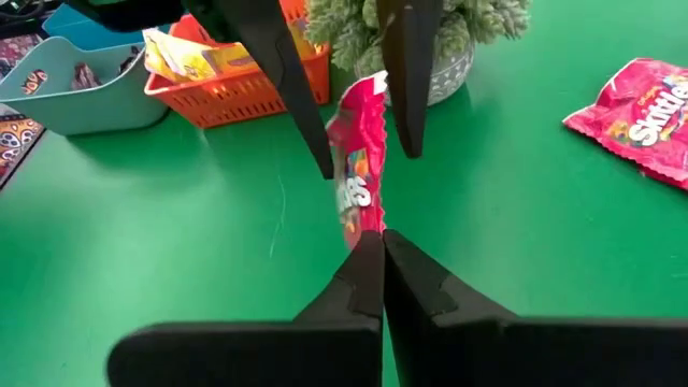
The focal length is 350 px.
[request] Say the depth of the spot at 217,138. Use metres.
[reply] 0.314 metres
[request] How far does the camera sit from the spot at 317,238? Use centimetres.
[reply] 23.5 centimetres
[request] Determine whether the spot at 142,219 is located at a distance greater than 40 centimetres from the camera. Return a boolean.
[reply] false
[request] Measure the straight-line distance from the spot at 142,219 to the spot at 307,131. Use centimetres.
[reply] 22.1 centimetres
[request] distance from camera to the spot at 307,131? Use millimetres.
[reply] 122 millimetres
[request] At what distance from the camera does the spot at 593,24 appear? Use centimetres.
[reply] 29.0 centimetres
